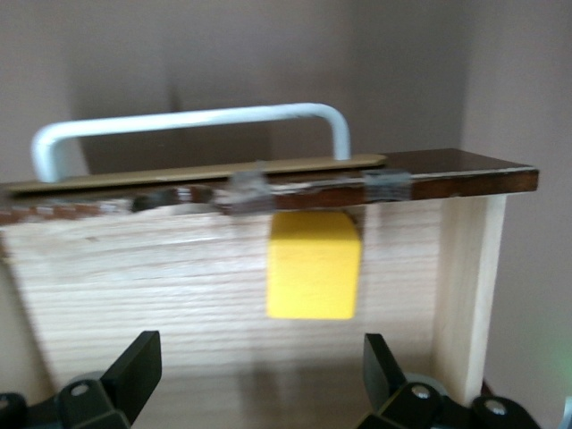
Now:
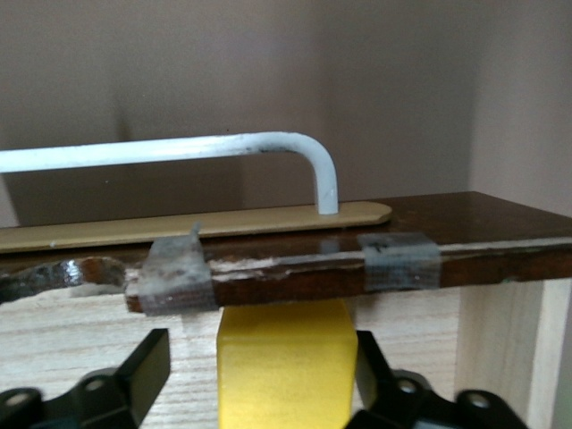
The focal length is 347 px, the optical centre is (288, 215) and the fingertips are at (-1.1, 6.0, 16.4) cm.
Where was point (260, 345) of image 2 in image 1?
[297, 245]
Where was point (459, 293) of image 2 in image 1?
[439, 225]
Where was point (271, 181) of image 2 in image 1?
[293, 144]
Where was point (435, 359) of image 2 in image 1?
[421, 276]
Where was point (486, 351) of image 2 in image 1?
[454, 264]
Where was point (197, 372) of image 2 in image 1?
[245, 282]
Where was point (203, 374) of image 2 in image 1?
[248, 284]
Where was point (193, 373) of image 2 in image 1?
[241, 283]
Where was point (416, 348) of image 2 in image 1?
[406, 267]
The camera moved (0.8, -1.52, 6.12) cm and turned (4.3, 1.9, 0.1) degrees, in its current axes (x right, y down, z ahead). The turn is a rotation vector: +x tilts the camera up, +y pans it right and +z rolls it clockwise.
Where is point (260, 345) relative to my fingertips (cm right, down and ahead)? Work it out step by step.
In image 1: (297, 245)
Lens distortion: small
With the camera's turn undone = (297, 245) rotated by (-4.3, -1.9, -0.1) degrees = (286, 271)
Shift in y = 271 − 345 = -74 px
Pixels from centre = 271 − 215 = 56 px
Depth = (focal length × move down − pixels from centre × move ahead) ÷ shift = (347 × (-1.52) − 56 × 6.12) ÷ (-74) = (-527.44 − 342.72) ÷ (-74) = -870.16 ÷ (-74) = 11.8 cm
Right of the camera = (x − centre x) × depth ÷ focal length = (260 − 288) × 11.8 ÷ 347 = -1.0 cm
Down from the camera = (y − centre y) × depth ÷ focal length = (345 − 215) × 11.8 ÷ 347 = 4.4 cm
From the fingertips = (right, down, depth) − fingertips = (-1.0, 4.4, 11.8) − (-1.1, 6.0, 16.4) = (0.1, -1.6, -4.6) cm
Would the fingertips close on that exact spot? no
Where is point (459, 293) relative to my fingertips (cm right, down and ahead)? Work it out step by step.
In image 1: (439, 225)
Lens distortion: small
With the camera's turn undone = (439, 225) rotated by (-4.3, -1.9, -0.1) degrees = (426, 251)
Shift in y = 251 − 293 = -42 px
Pixels from centre = 251 − 215 = 36 px
Depth = (focal length × move down − pixels from centre × move ahead) ÷ shift = (347 × (-1.52) − 36 × 6.12) ÷ (-42) = (-527.44 − 220.32) ÷ (-42) = -747.76 ÷ (-42) = 17.8 cm
Right of the camera = (x − centre x) × depth ÷ focal length = (459 − 288) × 17.8 ÷ 347 = 8.8 cm
Down from the camera = (y − centre y) × depth ÷ focal length = (293 − 215) × 17.8 ÷ 347 = 4.0 cm
From the fingertips = (right, down, depth) − fingertips = (8.8, 4.0, 17.8) − (-1.1, 6.0, 16.4) = (9.9, -2.0, 1.4) cm
Would the fingertips close on that exact spot? no
